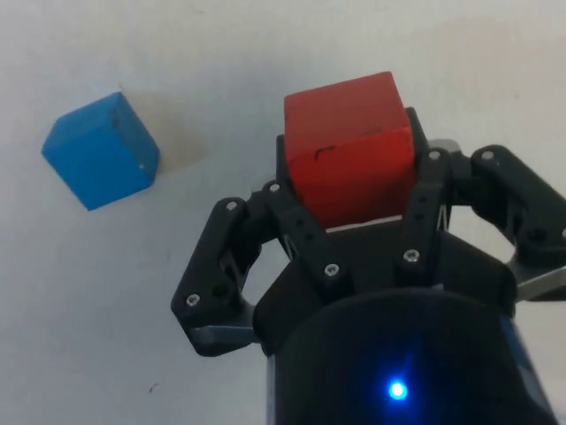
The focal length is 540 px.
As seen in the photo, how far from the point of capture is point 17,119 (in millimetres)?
367

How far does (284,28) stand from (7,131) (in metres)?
0.201

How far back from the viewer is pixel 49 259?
1.434 feet

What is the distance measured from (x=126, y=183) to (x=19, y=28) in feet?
0.373

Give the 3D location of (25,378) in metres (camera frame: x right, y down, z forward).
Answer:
(-0.247, 0.149, 0.516)

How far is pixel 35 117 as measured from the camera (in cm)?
36.7

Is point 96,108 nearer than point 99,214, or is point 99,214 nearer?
point 96,108

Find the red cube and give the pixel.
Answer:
[348,146]

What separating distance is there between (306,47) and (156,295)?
0.246 metres

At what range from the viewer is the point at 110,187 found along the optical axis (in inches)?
13.68

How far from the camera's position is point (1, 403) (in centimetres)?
53.3

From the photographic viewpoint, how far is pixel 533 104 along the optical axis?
397 mm

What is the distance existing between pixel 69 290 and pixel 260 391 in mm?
222

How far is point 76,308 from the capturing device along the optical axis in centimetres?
47.0

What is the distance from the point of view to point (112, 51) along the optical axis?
1.139 ft

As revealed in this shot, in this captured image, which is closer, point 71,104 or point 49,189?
point 71,104

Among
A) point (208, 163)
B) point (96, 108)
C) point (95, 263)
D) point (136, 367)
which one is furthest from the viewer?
point (136, 367)

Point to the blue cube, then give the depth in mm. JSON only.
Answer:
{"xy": [100, 150], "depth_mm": 332}

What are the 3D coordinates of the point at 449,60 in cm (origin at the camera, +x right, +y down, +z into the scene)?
(11.3, -11.1, 37.1)
